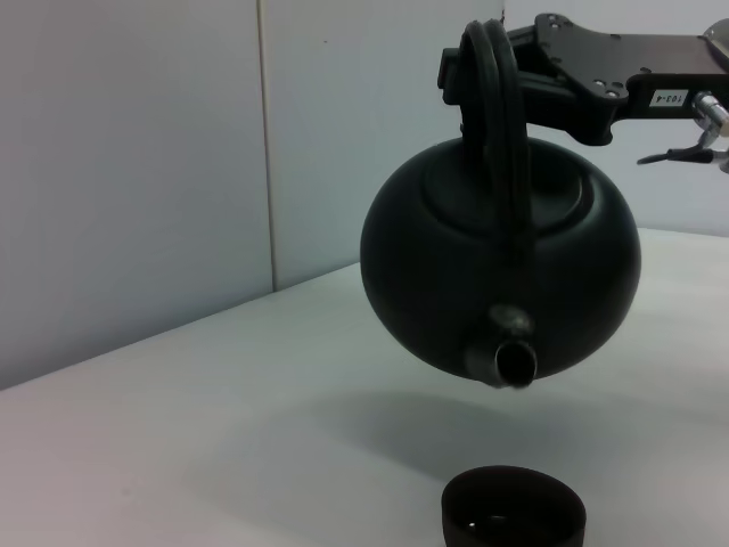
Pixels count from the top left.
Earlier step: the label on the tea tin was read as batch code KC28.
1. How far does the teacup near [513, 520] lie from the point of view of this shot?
approximately 281 millimetres
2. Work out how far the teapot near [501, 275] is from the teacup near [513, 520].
approximately 101 millimetres
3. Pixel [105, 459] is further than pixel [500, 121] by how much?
approximately 100 millimetres
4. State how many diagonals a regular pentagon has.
A regular pentagon has five diagonals.
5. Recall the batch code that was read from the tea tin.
KC28
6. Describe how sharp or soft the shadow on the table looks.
Soft and diffuse
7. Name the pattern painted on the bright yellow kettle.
The kettle is plain black, not yellow.
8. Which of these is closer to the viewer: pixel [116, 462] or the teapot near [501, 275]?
the teapot near [501, 275]
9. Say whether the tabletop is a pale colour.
Yes, it is.
